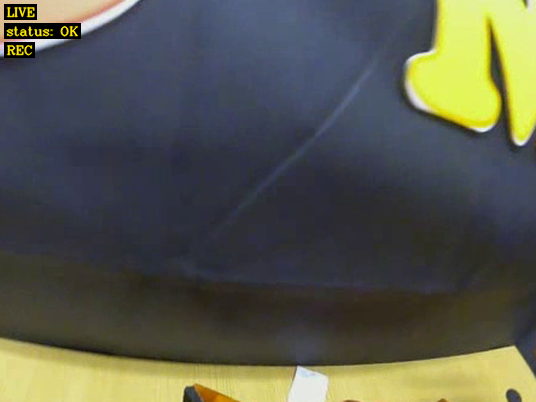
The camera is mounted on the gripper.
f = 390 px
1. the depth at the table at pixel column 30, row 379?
310 millimeters
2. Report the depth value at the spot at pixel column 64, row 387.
319 millimeters
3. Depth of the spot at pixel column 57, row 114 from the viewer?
229 millimeters
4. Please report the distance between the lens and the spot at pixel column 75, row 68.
221 millimeters
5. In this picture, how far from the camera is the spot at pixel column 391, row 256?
371 millimeters
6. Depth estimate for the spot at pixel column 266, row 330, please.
386 millimeters
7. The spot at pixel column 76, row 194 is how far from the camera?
259 millimeters
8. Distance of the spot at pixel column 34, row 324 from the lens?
330 millimeters
